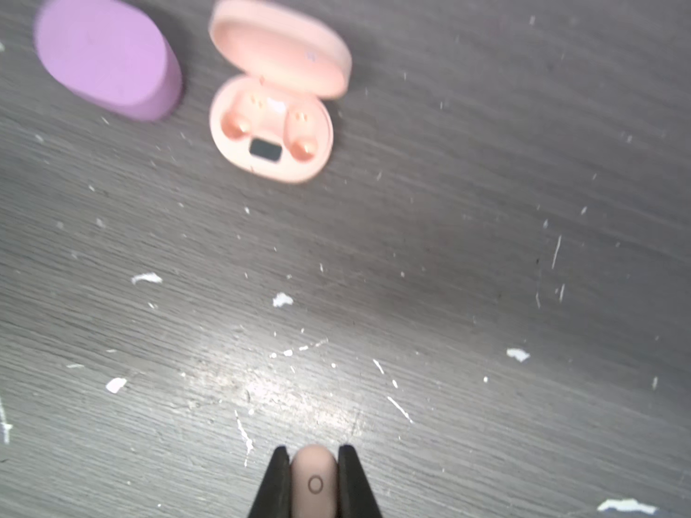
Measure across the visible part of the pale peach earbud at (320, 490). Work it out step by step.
Actual span ≈ 1.1 cm
Opposite edges: (291, 490), (337, 490)
Apparent span = 337 - 291 = 46 px
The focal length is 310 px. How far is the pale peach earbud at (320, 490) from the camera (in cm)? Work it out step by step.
Distance = focal length × actual span / apparent span = 310 × 1.1 / 46 = 7.4 cm
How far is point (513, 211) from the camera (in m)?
0.17
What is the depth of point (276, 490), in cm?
7.3
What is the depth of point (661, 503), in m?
0.19
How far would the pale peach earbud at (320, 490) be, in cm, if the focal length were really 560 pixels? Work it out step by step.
Distance = focal length × actual span / apparent span = 560 × 1.1 / 46 = 13.4 cm
